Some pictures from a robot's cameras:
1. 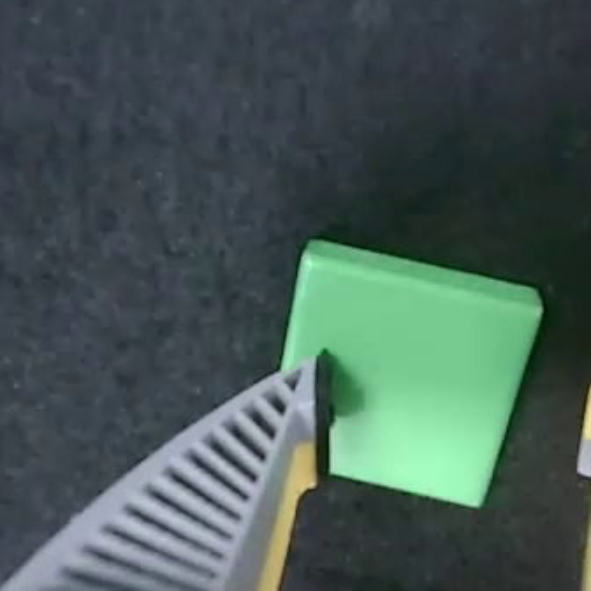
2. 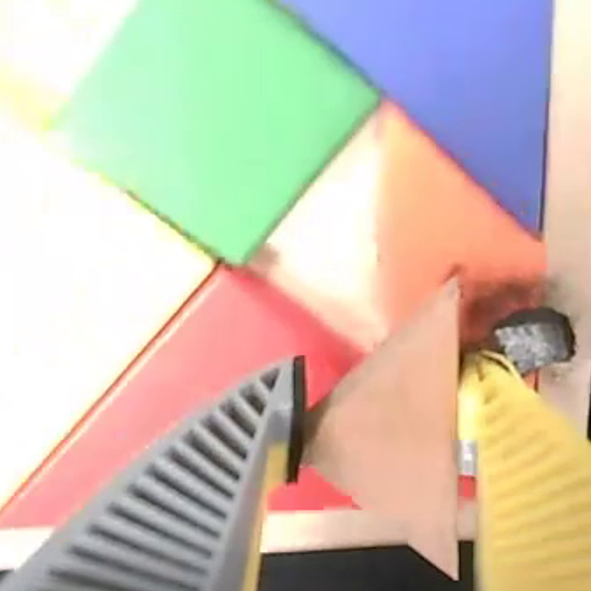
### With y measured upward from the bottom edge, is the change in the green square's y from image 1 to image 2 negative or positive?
positive

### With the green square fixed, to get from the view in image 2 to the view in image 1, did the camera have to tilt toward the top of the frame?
yes

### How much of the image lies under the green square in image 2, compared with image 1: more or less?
more

